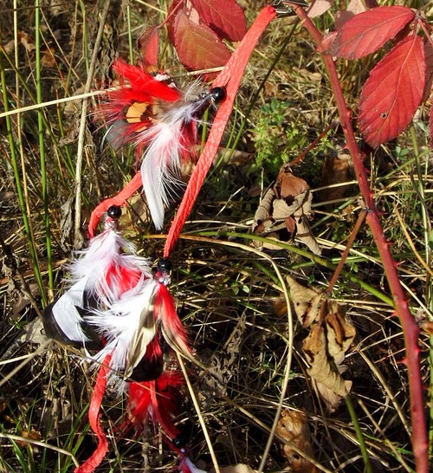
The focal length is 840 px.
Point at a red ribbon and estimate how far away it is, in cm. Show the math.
Position in the image: (219, 120)
Opposite edges: (165, 255), (268, 6)
Apparent size = sqrt((268 - 165)^2 + (255 - 6)^2) = 269 px
True size ≈ 14.8 cm
Depth = focal length * true size / apparent size = 840 * 14.8 / 269 = 46.2 cm
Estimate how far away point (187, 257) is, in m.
0.601
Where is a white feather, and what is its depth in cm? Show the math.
Position in the image: (126, 327)
Opposite edges: (112, 368), (146, 279)
Apparent size = sqrt((146 - 112)^2 + (368 - 279)^2) = 95 px
True size ≈ 5.2 cm
Depth = focal length * true size / apparent size = 840 * 5.2 / 95 = 46.0 cm
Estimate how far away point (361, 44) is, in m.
0.448
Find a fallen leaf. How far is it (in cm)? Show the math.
Position in the image: (323, 340)
Opposite edges: (290, 276), (335, 408)
Apparent size = sqrt((335 - 290)^2 + (408 - 276)^2) = 139 px
True size ≈ 7.8 cm
Depth = focal length * true size / apparent size = 840 * 7.8 / 139 = 47.1 cm
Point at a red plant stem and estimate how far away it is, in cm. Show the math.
Position in the image: (387, 262)
Opposite edges: (300, 9), (425, 470)
Apparent size = sqrt((425 - 300)^2 + (470 - 9)^2) = 478 px
True size ≈ 23.4 cm
Depth = focal length * true size / apparent size = 840 * 23.4 / 478 = 41.1 cm
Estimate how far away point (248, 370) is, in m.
0.567
